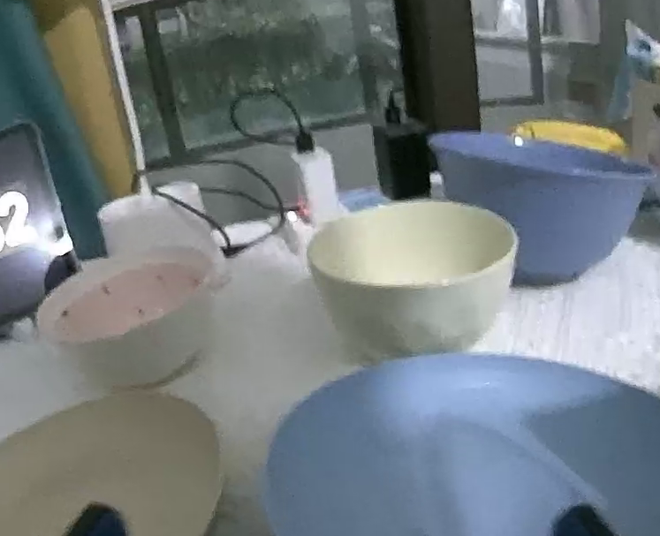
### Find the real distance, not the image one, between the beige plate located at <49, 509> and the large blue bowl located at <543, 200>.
12.9 in.

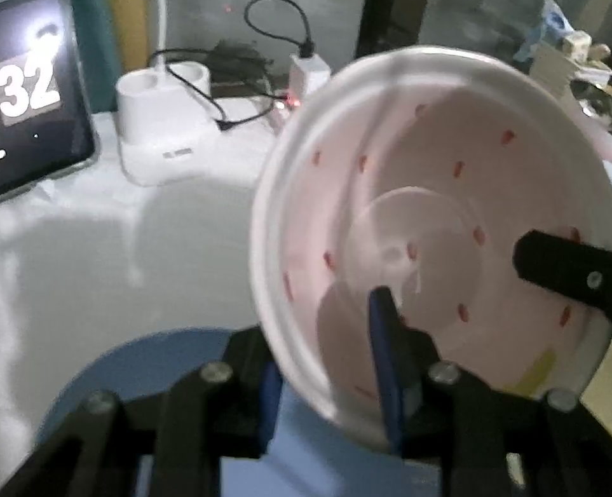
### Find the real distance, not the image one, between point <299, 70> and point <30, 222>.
11.3 in.

